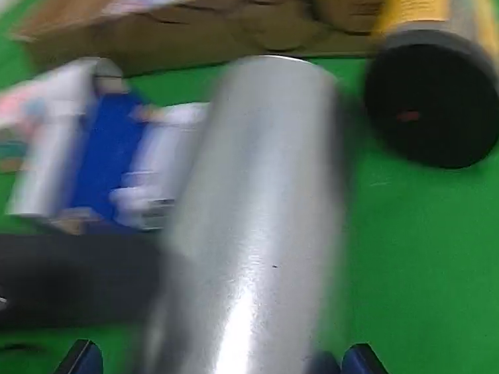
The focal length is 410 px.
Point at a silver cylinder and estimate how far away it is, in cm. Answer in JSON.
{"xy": [233, 353], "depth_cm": 11.7}
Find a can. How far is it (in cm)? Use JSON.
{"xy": [439, 70], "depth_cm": 15.9}
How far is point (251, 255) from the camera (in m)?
0.13
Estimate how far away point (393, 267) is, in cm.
19.7
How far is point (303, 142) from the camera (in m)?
0.15
